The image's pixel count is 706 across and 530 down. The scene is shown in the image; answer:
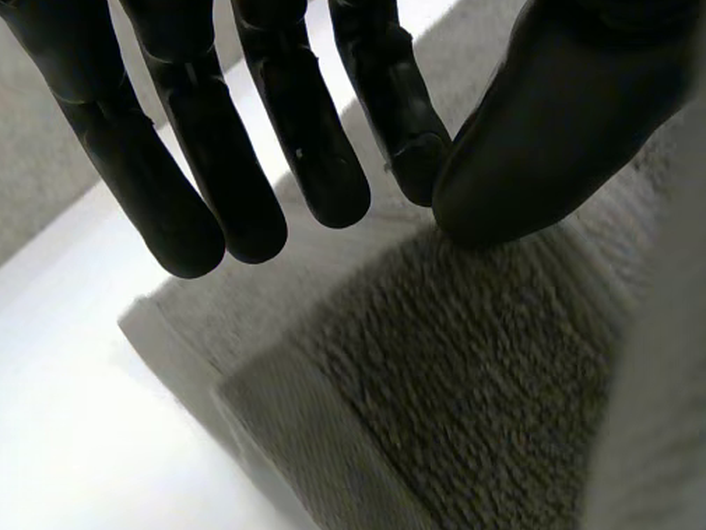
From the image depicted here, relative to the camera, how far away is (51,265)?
46.4 centimetres

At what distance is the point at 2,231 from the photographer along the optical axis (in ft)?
1.857

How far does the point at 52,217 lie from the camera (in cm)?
59.0

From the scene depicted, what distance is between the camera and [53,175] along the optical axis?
1.917ft

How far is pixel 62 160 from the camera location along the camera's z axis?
58.6 cm

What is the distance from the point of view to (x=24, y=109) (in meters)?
0.556

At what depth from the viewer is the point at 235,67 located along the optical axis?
65.7cm

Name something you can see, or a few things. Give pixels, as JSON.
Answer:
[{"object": "towel", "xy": [481, 389]}]

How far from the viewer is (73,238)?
19.19 inches
